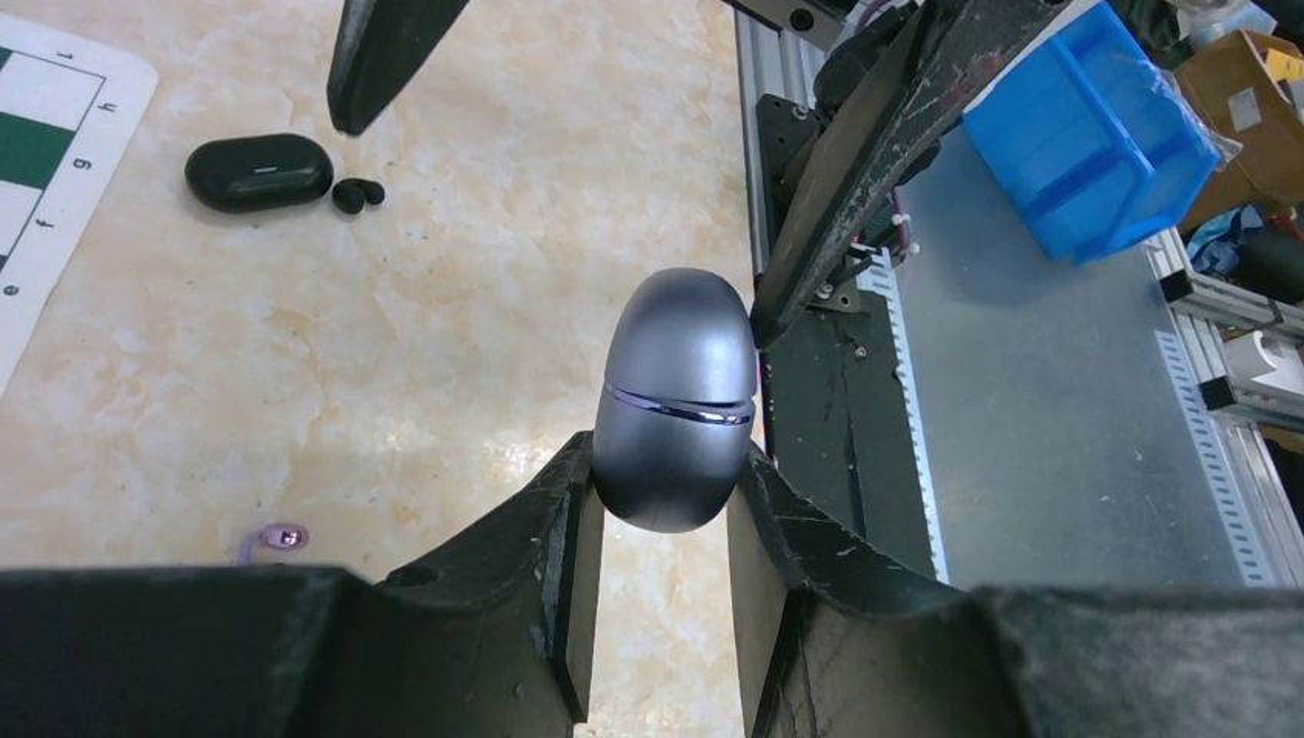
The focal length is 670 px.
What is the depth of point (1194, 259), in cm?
258.7
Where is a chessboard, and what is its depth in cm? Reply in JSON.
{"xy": [46, 185], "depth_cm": 30.9}
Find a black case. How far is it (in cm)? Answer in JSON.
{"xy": [259, 169], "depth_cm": 33.3}
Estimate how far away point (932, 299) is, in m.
0.546
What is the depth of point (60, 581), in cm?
3.5
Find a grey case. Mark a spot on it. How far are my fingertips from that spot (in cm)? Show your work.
Where the fingertips would meet: at (662, 455), depth ≈ 14.9 cm
Grey case: at (675, 400), depth ≈ 10.7 cm
Forward = object depth - fingertip depth = 10.7 - 14.9 = -4.2 cm
Right of the fingertips ≈ 0.2 cm
Down from the fingertips ≈ -1.4 cm
Total distance = sqrt(forward^2 + right^2 + down^2) = sqrt((-4.2)^2 + 0.2^2 + (-1.4)^2) = 4.4 cm
